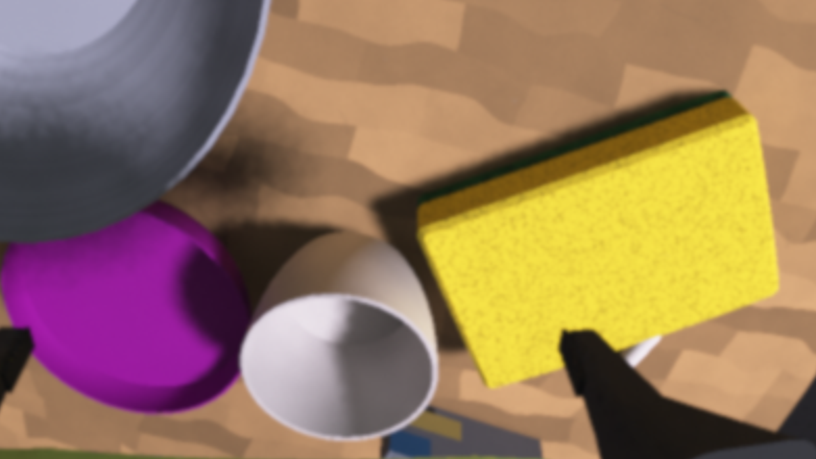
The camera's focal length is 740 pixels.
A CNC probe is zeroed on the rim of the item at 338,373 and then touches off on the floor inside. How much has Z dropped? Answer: 4.3 cm
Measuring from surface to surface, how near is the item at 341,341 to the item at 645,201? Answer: 0.6 cm
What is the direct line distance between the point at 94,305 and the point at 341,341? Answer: 9.9 cm
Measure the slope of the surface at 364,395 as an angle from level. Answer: 83 deg
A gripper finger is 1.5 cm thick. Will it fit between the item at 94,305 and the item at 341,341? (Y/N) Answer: N
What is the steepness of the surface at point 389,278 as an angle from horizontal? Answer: 84 deg
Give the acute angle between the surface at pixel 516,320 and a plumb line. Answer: 90 deg
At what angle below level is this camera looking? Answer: 59 deg
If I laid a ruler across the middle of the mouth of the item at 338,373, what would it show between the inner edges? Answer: 5.9 cm
